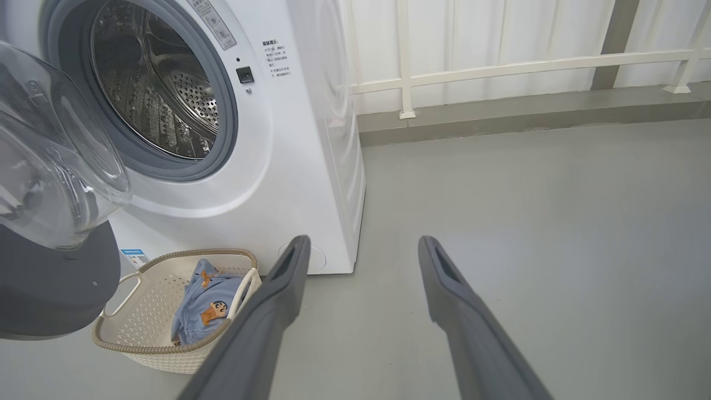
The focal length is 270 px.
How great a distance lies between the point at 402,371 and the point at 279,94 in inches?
18.42

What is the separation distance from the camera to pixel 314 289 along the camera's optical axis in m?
0.613

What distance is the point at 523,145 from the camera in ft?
3.281

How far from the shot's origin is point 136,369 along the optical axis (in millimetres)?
524

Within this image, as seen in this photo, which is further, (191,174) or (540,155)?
(540,155)

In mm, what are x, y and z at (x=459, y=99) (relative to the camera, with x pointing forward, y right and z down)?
(1212, 458, -449)

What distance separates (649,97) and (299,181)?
135.3cm

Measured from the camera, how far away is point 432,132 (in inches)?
44.16

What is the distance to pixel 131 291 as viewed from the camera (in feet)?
1.752

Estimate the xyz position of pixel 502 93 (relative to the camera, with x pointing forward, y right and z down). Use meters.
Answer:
(1.177, 0.635, -0.464)

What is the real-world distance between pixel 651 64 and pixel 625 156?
51.8 centimetres

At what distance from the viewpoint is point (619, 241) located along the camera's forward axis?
1.889 ft

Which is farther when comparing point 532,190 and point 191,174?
point 532,190

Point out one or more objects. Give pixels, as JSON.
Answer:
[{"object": "basket", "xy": [139, 344]}]

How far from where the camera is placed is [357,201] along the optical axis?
0.707m

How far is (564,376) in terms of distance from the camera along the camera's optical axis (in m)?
0.394

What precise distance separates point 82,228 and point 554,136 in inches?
51.87
